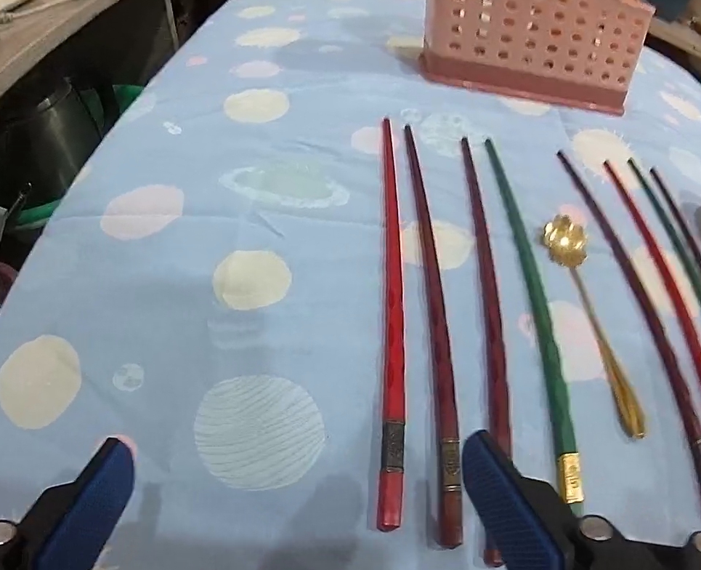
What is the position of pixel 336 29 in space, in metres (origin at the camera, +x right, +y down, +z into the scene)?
(-0.006, -0.253, 0.392)

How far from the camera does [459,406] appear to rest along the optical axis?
166 millimetres

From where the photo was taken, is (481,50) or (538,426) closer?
(538,426)

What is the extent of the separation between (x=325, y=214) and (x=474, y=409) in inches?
4.70

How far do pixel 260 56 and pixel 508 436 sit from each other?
0.345 meters

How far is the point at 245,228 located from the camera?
0.217 metres

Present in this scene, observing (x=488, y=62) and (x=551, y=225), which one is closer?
(x=551, y=225)

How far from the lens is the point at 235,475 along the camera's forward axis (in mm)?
145

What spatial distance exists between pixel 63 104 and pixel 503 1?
51.3 cm

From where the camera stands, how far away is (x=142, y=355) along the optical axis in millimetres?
172

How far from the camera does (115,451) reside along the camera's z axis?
0.092 m

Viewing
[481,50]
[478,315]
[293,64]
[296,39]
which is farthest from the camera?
[296,39]

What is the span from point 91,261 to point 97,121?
50.7 centimetres

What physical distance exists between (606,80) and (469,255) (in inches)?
9.41

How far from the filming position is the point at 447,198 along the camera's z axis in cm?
23.8

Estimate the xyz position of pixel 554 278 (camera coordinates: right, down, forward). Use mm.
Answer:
(103, -4, 208)

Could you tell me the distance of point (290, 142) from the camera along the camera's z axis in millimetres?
263

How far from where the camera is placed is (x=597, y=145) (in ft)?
0.936

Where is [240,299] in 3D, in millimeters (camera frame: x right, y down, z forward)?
(-48, 6, 191)

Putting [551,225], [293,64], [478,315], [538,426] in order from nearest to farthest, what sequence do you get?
[538,426] → [478,315] → [551,225] → [293,64]

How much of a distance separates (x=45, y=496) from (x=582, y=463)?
0.587 feet

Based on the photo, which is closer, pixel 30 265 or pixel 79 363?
pixel 79 363

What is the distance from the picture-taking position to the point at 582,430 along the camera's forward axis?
16.0 centimetres
